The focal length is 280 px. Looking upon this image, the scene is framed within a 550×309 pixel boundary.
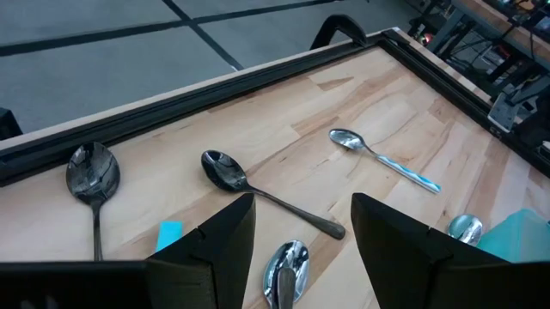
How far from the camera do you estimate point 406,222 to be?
0.078 meters

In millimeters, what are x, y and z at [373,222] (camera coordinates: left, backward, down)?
(-29, -85, 20)

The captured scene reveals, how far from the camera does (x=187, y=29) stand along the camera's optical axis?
1843mm

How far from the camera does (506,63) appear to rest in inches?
99.13

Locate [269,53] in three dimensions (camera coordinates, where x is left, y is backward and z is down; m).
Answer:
(0.061, -2.014, -0.752)

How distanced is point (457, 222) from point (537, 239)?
2.99 inches

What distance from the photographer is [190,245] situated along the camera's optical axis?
0.065 meters

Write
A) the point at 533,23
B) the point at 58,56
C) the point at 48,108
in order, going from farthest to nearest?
the point at 533,23 → the point at 58,56 → the point at 48,108

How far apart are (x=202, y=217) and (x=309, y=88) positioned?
276 millimetres

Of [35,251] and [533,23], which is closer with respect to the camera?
[35,251]

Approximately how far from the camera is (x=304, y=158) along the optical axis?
0.349 metres

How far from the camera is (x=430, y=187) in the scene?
39.4 centimetres

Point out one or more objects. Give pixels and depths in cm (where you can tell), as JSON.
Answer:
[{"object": "striped handle", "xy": [383, 159], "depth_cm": 39.8}, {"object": "dark spoon", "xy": [257, 193]}]

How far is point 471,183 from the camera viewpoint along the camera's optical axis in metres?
0.443

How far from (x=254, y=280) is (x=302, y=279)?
1.67 inches

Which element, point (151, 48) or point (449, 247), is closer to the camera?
point (449, 247)

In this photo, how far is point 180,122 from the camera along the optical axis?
1.037 feet

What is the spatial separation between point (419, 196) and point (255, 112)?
0.252 m
